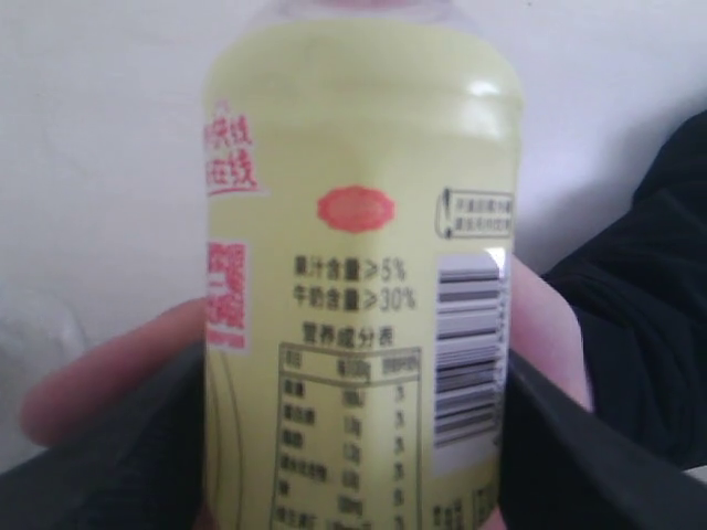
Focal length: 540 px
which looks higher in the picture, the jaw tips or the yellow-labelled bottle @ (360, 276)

The yellow-labelled bottle @ (360, 276).

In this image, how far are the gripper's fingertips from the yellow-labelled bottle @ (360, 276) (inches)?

About 2.0 inches.

